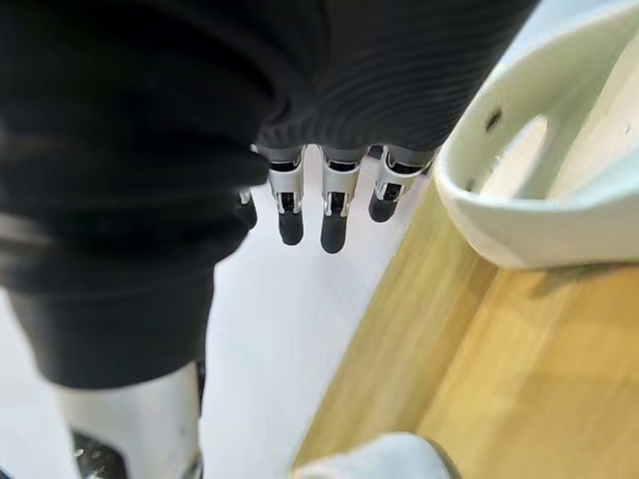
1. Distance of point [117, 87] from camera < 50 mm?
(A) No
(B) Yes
(B)
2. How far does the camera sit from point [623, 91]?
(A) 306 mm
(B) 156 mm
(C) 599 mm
(B)
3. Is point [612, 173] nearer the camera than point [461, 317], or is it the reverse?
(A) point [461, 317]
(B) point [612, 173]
(B)
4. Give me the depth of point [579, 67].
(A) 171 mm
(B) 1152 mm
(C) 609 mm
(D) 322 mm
(A)
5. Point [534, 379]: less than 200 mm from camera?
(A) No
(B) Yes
(B)
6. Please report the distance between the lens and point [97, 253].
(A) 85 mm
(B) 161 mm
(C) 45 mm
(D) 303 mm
(C)
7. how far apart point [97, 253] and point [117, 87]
24 mm
